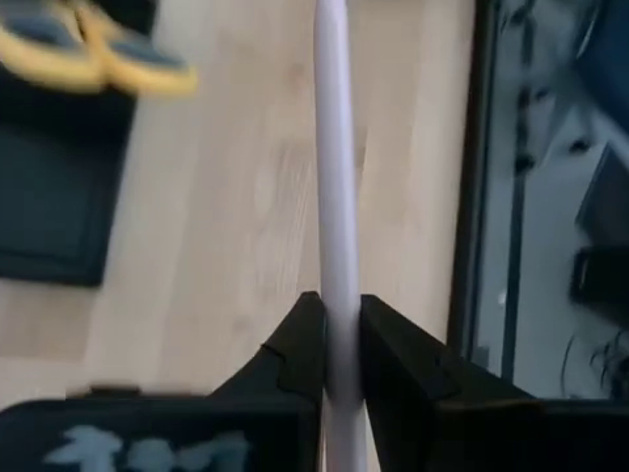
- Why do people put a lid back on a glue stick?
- The lid keeps the glue from drying out.
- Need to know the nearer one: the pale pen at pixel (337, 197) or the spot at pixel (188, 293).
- That would be the pale pen at pixel (337, 197).
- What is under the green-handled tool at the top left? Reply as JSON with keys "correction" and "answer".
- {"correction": "the handles are yellow and dark, not green", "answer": "a black tray"}
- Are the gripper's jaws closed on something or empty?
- They are closed on a long, pale rod.
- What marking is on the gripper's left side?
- It has pale, bluish-white handwritten-looking marks on black.
